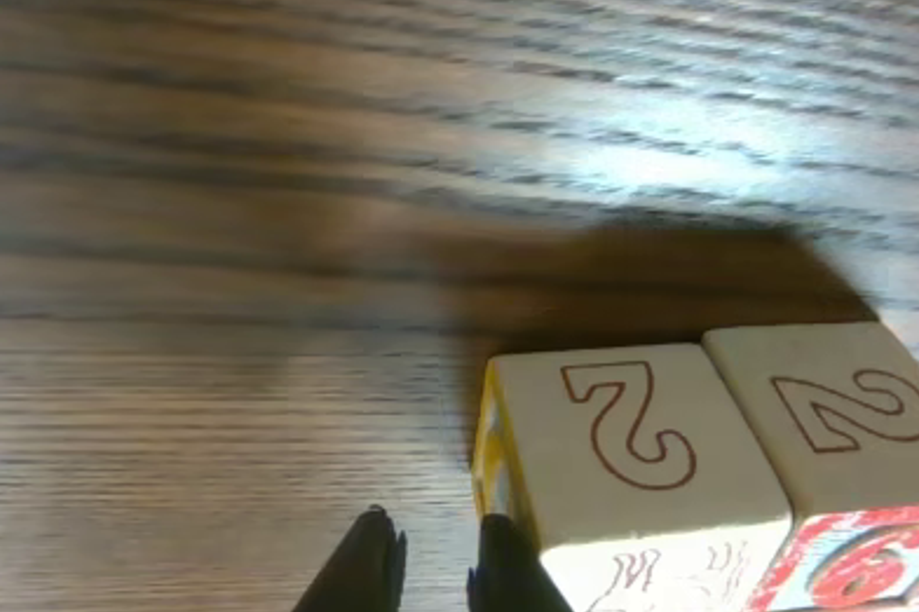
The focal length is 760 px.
Aligning the claw with the block located at (903, 495) in the gripper's own frame takes 54 millimeters right and 12 millimeters up.
